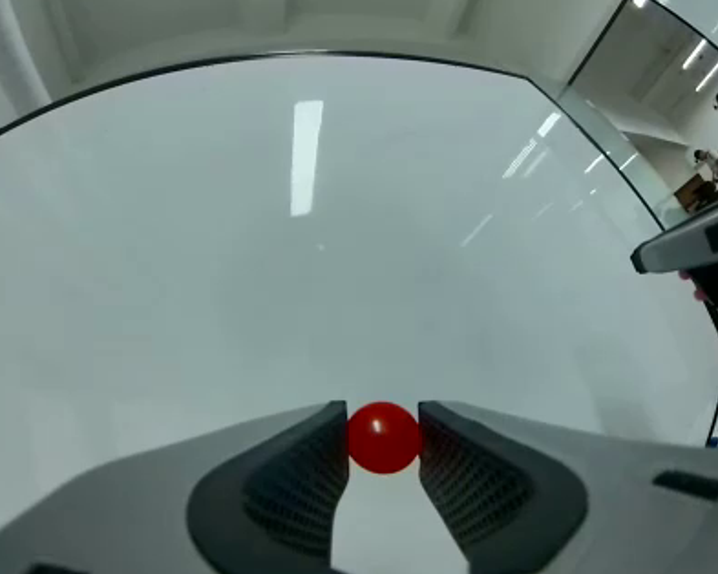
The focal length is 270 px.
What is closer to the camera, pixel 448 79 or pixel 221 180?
pixel 221 180

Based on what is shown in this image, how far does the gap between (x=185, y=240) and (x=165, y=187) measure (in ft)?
0.24

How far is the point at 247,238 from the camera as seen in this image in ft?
0.75

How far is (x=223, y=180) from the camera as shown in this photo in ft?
0.82

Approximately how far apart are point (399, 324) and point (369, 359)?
0.04 meters

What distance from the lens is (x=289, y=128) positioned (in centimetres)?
29.5

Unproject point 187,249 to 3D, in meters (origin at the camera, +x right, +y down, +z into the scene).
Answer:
(-0.146, -0.030, 0.216)

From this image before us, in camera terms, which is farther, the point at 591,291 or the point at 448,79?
the point at 448,79

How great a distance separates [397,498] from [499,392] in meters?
0.12

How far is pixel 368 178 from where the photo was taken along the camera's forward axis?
281 millimetres

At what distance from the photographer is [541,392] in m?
0.21

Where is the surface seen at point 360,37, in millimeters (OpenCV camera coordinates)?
(-23, -1823, 1589)

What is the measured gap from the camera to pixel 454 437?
0.252 feet

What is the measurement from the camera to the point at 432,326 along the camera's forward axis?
0.738ft

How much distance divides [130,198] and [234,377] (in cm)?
20.5

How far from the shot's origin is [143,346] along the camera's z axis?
0.18 m

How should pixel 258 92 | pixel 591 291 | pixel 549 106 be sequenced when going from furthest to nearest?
pixel 549 106, pixel 258 92, pixel 591 291

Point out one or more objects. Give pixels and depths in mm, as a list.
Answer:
- small red magnet (382,439): 101 mm
